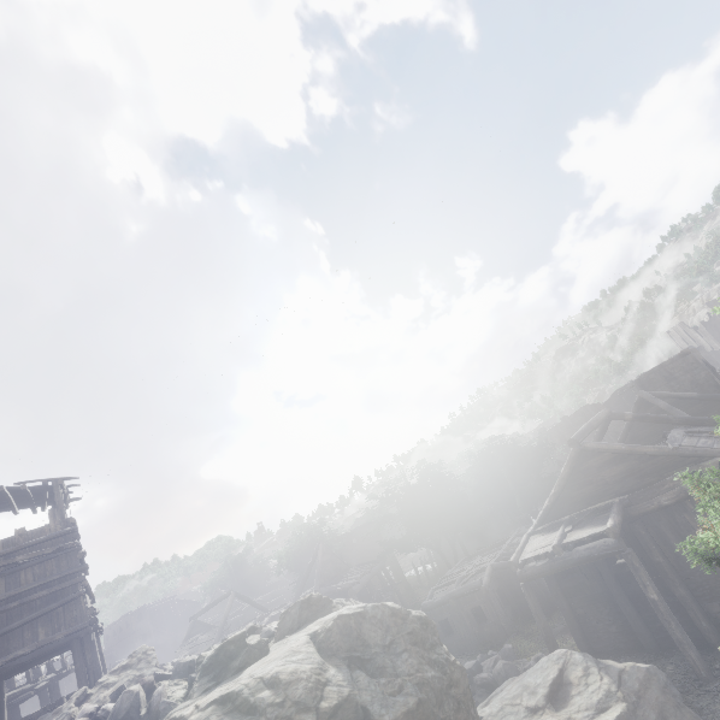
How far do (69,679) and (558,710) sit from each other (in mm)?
69356

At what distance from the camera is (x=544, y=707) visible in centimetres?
1095

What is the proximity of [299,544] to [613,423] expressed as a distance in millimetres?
57824

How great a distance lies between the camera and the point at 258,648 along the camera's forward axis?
8322mm

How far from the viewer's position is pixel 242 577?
6540 centimetres

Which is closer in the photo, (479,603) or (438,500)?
(479,603)

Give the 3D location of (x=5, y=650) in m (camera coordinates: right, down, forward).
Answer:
(-11.31, 9.37, 12.37)

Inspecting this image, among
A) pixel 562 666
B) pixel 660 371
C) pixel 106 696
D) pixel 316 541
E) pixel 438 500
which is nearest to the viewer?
pixel 106 696

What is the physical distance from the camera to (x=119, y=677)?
10.9 metres

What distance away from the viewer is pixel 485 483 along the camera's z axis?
122 ft

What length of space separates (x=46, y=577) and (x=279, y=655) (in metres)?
11.7

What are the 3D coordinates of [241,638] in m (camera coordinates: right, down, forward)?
(-2.53, 6.03, 8.20)

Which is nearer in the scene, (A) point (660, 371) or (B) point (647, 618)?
(B) point (647, 618)

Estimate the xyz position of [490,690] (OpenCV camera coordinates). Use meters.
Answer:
(5.22, 13.20, 14.91)

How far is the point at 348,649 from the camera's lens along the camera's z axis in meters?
7.83

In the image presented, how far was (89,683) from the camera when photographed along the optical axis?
41.8 feet

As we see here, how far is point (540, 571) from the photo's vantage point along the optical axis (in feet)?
49.8

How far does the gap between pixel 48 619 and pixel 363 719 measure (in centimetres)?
1297

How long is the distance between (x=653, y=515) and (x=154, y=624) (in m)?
73.5

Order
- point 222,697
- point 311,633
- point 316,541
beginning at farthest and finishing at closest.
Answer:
point 316,541 > point 311,633 > point 222,697

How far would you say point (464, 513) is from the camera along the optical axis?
132ft

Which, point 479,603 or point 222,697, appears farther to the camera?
point 479,603

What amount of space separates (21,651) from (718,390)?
1699 inches
